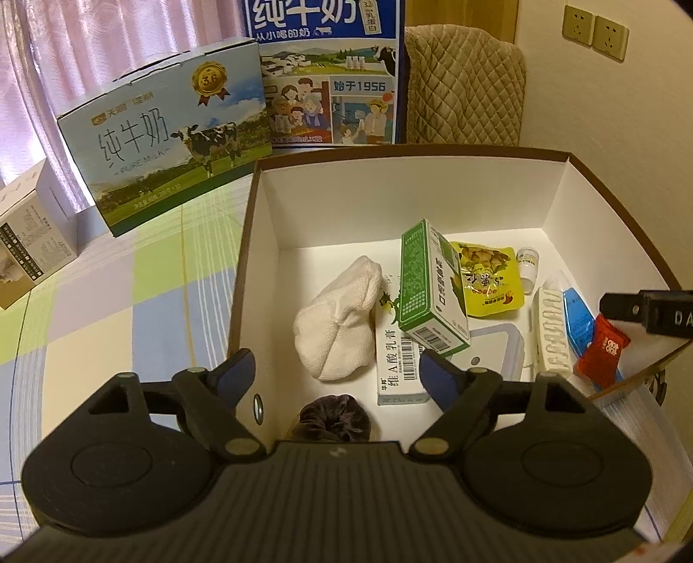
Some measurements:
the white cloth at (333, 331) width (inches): 3
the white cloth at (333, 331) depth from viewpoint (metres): 0.23
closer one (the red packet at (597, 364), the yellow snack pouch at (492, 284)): red packet
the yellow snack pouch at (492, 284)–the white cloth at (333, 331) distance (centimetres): 17
